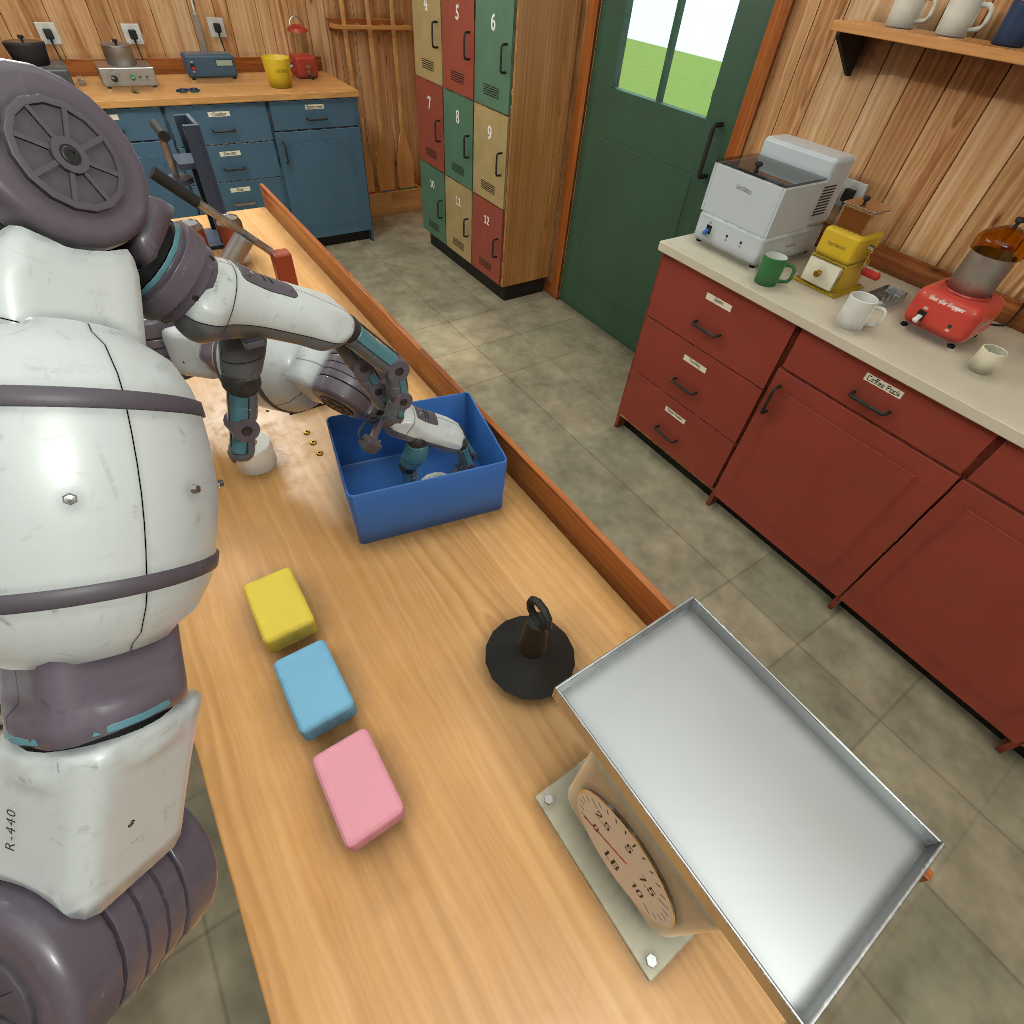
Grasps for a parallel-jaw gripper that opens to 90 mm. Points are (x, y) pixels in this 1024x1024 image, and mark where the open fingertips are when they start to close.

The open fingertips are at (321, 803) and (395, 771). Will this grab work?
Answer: Yes

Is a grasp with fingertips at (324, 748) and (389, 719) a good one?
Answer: No

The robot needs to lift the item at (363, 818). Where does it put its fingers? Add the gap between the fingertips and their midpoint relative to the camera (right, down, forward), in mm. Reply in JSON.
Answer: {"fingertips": [[322, 813], [394, 767]], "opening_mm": 90, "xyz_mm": [-180, 329, 608]}

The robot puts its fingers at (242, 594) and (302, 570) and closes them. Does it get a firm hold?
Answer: No

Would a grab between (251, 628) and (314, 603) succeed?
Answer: Yes

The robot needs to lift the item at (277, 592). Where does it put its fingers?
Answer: [[250, 627], [312, 599]]

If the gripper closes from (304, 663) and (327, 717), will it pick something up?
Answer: No

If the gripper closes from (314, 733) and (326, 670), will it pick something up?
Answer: No

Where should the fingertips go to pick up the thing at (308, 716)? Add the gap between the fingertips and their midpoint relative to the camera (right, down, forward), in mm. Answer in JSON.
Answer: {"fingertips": [[282, 710], [349, 674]], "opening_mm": 90, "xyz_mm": [-258, 238, 681]}

